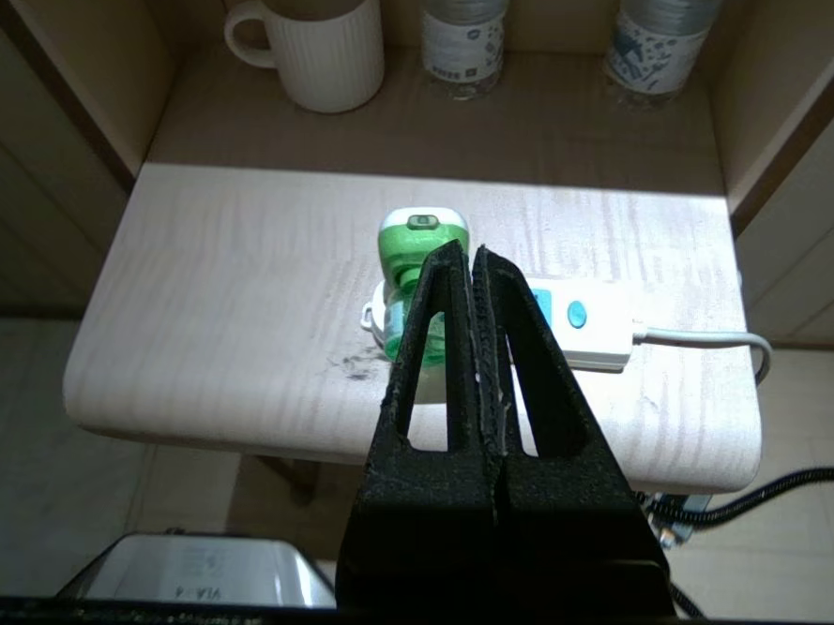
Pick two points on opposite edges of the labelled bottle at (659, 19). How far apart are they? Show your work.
Actual size ≈ 6.9 cm
Opposite edges: (619, 8), (707, 33)
Apparent size = √((707 − 619)² + (33 − 8)²) = 91 px
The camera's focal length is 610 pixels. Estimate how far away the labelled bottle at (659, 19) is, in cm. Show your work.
Distance from the camera = focal length × actual size / apparent size = 610 × 6.9 / 91 = 46.3 cm
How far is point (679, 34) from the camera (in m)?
0.456
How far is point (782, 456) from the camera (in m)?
1.217
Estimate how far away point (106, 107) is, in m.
0.456
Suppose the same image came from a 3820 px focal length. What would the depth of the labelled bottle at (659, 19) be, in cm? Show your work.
Distance from the camera = focal length × actual size / apparent size = 3820 × 6.9 / 91 = 289.6 cm
